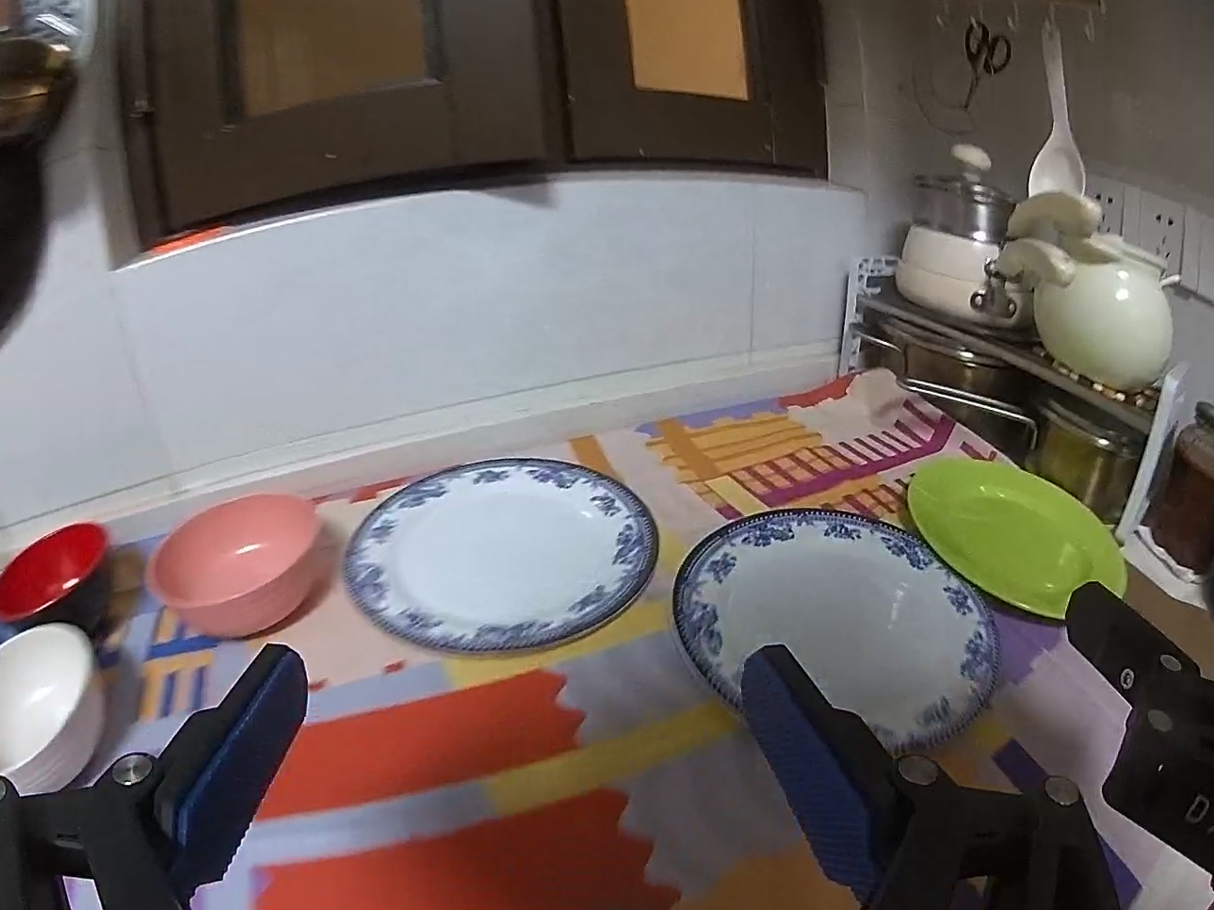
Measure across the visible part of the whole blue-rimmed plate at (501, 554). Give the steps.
Real size ≈ 21.3 cm
Edge pixels: (343, 571), (657, 539)
Size in pixels = √((657 - 343)² + (571 - 539)²) = 316 px
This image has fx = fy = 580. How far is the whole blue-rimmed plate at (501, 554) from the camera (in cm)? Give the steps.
Depth = focal length × real size / size in pixels = 580 × 21.3 / 316 = 39.1 cm
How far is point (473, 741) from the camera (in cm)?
26.9
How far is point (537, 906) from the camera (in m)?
0.191
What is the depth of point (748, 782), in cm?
23.0
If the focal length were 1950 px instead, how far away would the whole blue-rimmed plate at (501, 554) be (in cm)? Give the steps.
Depth = focal length × real size / size in pixels = 1950 × 21.3 / 316 = 131.4 cm
